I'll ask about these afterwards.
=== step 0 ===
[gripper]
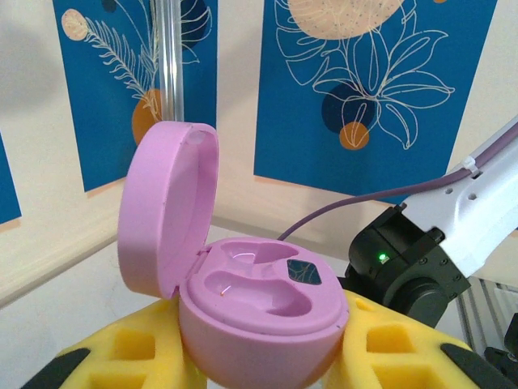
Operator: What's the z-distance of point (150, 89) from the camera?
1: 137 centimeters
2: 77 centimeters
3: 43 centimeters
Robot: 2
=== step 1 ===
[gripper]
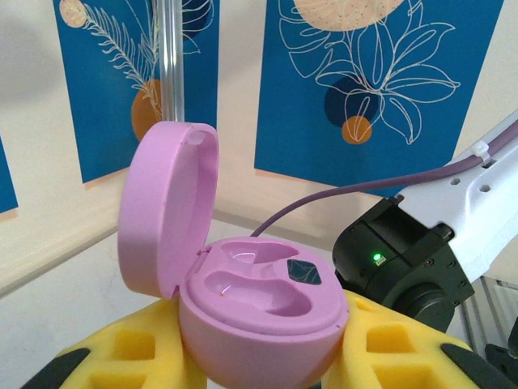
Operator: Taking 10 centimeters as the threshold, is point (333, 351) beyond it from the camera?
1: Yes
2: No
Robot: 2
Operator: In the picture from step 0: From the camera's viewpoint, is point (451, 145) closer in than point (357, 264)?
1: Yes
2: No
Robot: 2
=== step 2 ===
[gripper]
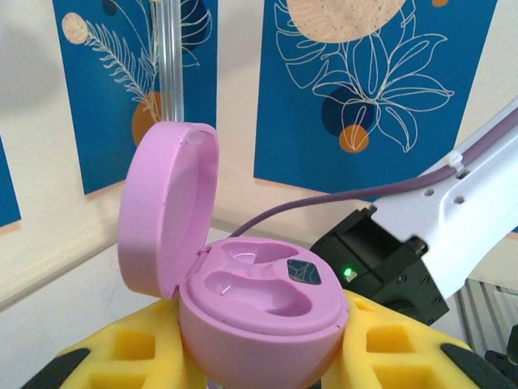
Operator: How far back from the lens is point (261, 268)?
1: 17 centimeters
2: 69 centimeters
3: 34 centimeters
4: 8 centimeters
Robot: 4
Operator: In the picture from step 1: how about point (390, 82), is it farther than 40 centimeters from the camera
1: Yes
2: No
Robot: 1
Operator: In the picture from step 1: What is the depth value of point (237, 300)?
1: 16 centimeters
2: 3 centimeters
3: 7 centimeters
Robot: 3
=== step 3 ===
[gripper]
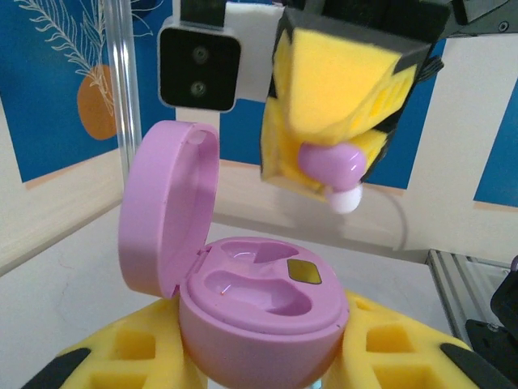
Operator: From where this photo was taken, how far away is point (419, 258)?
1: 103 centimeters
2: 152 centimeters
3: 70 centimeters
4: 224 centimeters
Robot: 3
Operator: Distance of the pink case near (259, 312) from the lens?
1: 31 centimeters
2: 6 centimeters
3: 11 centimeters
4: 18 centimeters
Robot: 2
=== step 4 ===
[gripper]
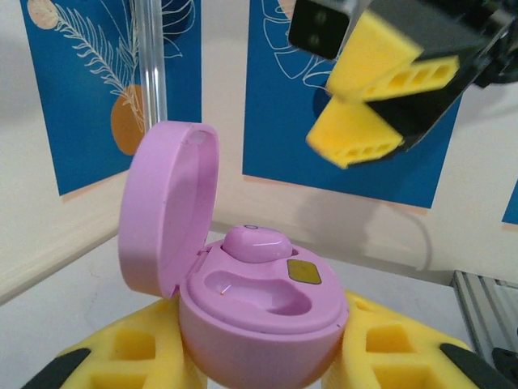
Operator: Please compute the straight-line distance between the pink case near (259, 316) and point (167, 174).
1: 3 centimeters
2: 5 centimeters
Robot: 1
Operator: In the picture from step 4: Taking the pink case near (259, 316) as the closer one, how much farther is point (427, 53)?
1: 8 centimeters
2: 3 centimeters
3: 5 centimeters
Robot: 1
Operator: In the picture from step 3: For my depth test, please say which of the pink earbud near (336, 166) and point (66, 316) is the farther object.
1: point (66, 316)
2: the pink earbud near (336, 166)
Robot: 1
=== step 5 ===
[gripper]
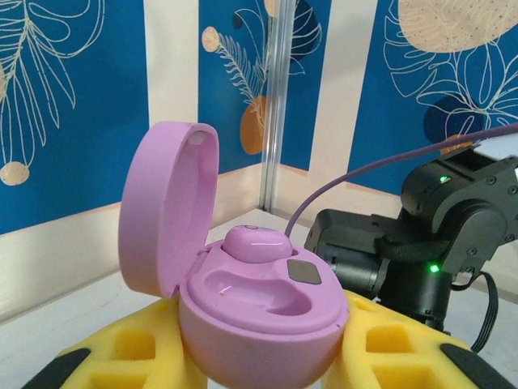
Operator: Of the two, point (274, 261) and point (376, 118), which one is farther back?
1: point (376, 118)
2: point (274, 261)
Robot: 1
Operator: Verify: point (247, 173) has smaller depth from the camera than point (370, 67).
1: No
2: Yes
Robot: 1
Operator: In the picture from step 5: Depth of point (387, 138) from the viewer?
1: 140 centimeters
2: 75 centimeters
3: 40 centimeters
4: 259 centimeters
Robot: 2
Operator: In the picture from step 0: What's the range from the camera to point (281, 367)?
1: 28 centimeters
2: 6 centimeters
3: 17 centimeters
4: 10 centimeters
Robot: 2
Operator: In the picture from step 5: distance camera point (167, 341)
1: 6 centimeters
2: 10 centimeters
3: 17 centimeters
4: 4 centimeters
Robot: 1
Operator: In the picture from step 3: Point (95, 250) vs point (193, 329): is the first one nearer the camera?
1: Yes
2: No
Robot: 2
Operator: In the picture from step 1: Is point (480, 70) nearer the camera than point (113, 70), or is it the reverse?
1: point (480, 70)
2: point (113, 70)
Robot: 1
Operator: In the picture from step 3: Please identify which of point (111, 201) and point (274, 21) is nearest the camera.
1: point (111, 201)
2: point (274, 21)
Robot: 2
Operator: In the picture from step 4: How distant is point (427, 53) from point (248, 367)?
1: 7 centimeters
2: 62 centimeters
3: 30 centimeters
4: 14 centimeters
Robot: 4
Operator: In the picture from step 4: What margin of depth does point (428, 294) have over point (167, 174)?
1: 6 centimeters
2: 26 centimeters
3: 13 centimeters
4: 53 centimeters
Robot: 4
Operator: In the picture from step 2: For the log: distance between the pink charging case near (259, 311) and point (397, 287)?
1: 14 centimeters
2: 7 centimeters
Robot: 1
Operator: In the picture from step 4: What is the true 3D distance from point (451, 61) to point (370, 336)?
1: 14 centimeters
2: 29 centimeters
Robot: 1
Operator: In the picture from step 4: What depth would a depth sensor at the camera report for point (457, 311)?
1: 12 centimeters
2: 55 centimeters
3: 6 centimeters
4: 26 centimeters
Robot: 2
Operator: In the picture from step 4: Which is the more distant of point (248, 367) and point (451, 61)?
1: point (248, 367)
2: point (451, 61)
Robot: 2
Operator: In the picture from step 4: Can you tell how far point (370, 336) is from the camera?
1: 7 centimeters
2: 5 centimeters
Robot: 1
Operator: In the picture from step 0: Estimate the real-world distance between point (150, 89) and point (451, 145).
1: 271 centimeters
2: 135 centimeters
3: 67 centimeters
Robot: 3
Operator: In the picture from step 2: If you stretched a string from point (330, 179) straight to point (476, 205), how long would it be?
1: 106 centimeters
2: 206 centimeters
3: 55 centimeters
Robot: 3
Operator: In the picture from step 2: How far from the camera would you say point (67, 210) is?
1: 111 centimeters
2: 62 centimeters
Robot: 2
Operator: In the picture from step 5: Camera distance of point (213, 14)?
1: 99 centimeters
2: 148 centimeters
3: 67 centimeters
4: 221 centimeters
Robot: 3
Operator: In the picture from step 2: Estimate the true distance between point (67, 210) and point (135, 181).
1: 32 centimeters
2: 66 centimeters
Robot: 2
